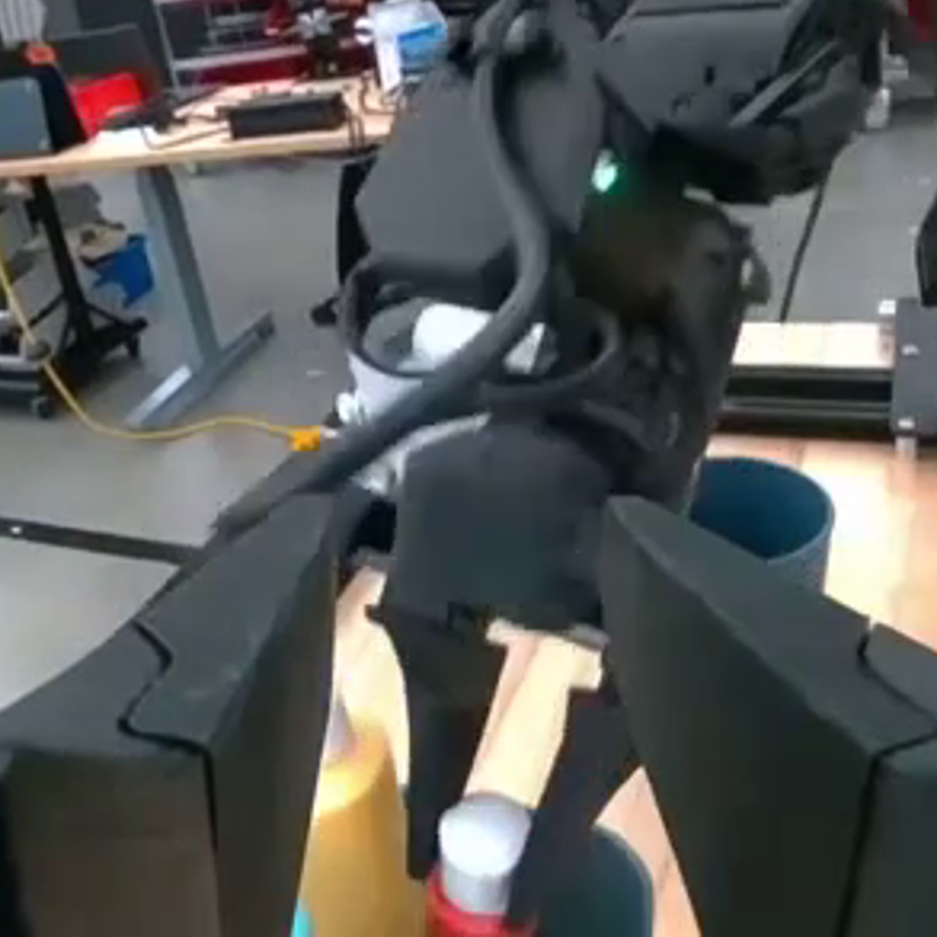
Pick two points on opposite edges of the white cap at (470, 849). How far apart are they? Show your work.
Physical size ≈ 2.2 cm
Edges: (441, 841), (517, 863)
Size in the image = √((517 - 441)² + (863 - 841)²) = 79 px
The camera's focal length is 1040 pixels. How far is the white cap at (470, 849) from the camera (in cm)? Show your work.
Depth = focal length · physical size / size in the image = 1040 · 2.2 / 79 = 29.0 cm
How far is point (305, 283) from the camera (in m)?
3.666
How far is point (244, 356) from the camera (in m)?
3.150
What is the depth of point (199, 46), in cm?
512.2
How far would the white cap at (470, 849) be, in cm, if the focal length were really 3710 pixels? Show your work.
Depth = focal length · physical size / size in the image = 3710 · 2.2 / 79 = 103.3 cm
